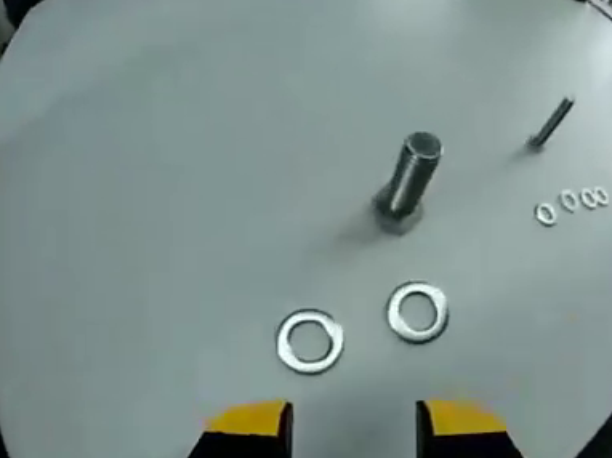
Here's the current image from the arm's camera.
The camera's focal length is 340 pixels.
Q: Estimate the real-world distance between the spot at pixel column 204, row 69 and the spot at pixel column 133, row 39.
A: Approximately 15.0 cm.
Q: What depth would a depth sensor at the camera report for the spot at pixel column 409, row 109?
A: Approximately 25.0 cm.
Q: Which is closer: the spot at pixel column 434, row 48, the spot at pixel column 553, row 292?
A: The spot at pixel column 553, row 292.
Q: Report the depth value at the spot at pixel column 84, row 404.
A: Approximately 15.9 cm.
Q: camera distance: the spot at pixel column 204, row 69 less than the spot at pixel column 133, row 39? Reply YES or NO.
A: YES.
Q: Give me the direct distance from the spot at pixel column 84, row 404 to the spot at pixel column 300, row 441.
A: Approximately 13.9 cm.
